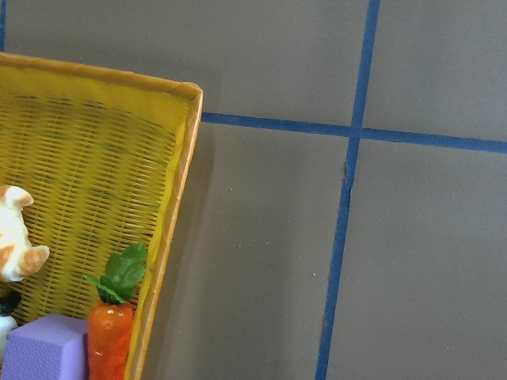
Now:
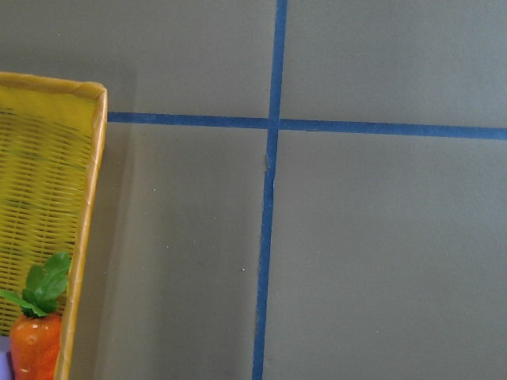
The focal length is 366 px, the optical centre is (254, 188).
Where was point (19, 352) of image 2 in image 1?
[95, 335]
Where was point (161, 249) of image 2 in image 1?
[233, 248]
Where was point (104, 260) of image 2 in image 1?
[177, 254]
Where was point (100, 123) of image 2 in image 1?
[194, 122]
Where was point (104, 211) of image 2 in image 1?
[181, 207]
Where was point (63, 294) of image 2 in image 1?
[139, 283]
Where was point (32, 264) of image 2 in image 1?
[109, 251]
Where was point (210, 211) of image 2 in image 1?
[284, 214]
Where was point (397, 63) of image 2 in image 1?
[488, 79]
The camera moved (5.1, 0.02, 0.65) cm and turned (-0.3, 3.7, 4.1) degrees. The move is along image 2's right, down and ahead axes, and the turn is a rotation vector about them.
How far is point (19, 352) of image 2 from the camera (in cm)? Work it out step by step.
Same point in image 1: (95, 335)
Lens distortion: small
With the camera's turn undone = (95, 335) rotated by (0.3, -3.7, -4.1) degrees = (78, 349)
Disparity in x = 78 − 19 = 59 px
Pixels from centre = 78 − 254 = -176 px
Depth = (focal length × move right − pixels from centre × move ahead) ÷ disparity = (366 × 5.1 − (-176) × 0.65) ÷ 59 = (1866.6 − (-114.4)) ÷ 59 = 1981 ÷ 59 = 33.6 cm
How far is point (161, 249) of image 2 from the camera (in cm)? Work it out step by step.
Same point in image 1: (233, 248)
Lens distortion: small
With the camera's turn undone = (233, 248) rotated by (0.3, -3.7, -4.1) degrees = (214, 249)
Disparity in x = 214 − 161 = 53 px
Pixels from centre = 214 − 254 = -40 px
Depth = (focal length × move right − pixels from centre × move ahead) ÷ disparity = (366 × 5.1 − (-40) × 0.65) ÷ 53 = (1866.6 − (-26)) ÷ 53 = 1892.6 ÷ 53 = 35.7 cm
